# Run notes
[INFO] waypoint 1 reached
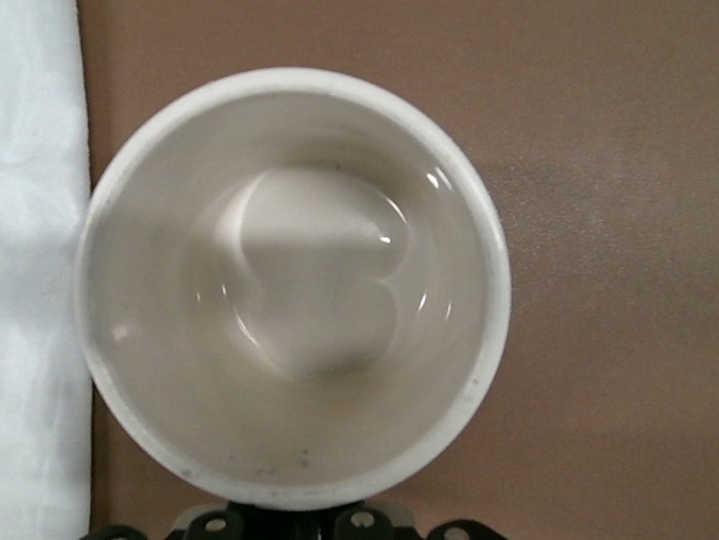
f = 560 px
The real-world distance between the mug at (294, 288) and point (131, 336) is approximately 0.065 m.
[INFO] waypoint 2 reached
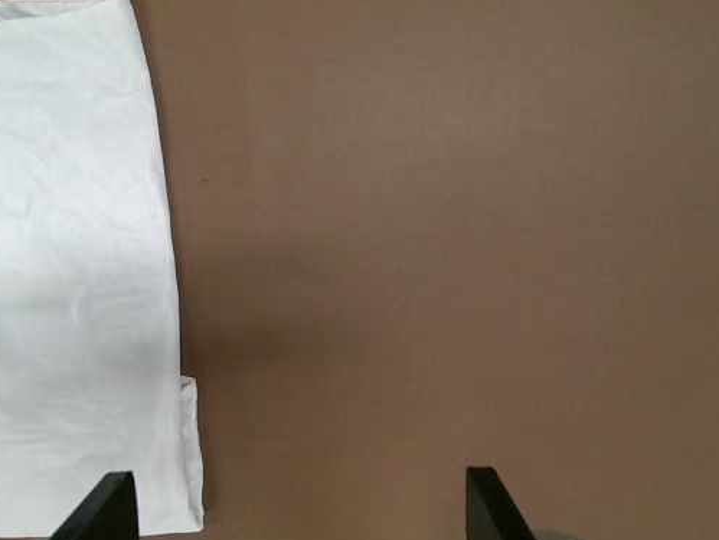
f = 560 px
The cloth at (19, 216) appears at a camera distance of 0.595 m.
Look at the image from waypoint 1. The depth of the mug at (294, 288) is 0.191 m.
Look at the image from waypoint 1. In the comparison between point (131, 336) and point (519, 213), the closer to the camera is point (131, 336).
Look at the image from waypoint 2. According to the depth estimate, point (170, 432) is 0.614 m from the camera.
